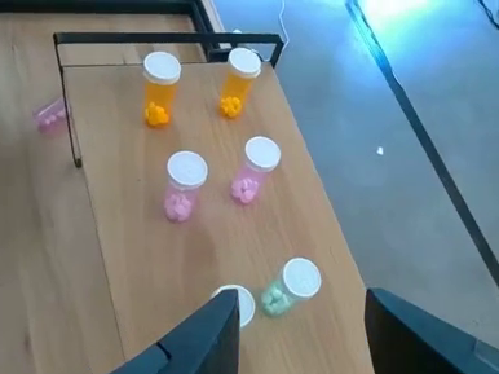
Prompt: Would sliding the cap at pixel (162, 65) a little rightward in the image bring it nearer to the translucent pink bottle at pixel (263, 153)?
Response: Yes

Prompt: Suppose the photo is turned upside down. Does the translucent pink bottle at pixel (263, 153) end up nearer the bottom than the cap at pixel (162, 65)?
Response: No

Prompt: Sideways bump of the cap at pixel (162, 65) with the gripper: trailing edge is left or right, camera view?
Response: Right

